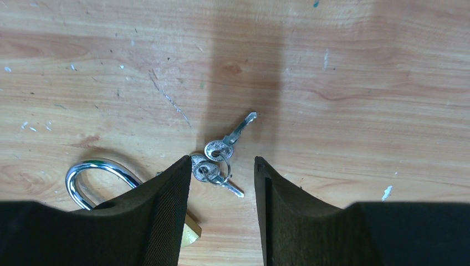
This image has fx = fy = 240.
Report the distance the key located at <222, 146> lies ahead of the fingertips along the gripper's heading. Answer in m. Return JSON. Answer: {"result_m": 0.012}
